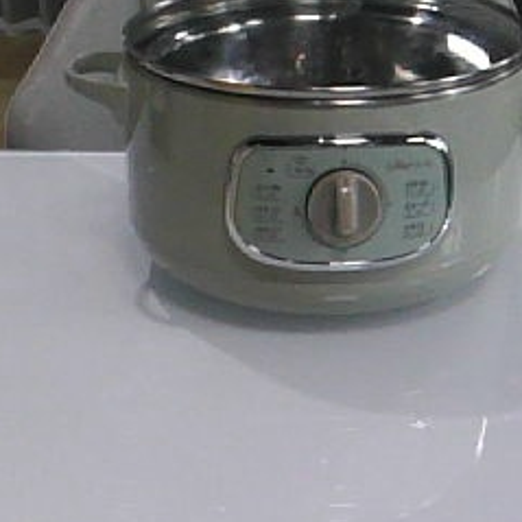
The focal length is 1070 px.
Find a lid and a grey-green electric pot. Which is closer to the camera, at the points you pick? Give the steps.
Lid: pixel (343, 33), depth ≈ 61.9 cm
Grey-green electric pot: pixel (324, 116), depth ≈ 54.4 cm
Depths: 54.4 < 61.9
Closer: grey-green electric pot
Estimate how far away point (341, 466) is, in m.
0.513
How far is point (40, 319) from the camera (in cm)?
64.1
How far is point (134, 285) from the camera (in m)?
0.679
